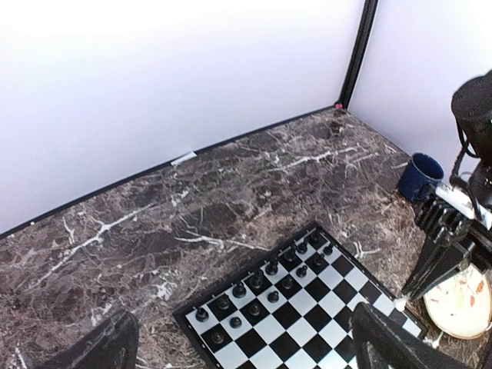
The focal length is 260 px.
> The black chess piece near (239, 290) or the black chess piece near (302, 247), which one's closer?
The black chess piece near (239, 290)
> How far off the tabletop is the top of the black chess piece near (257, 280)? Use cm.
About 2.5 centimeters
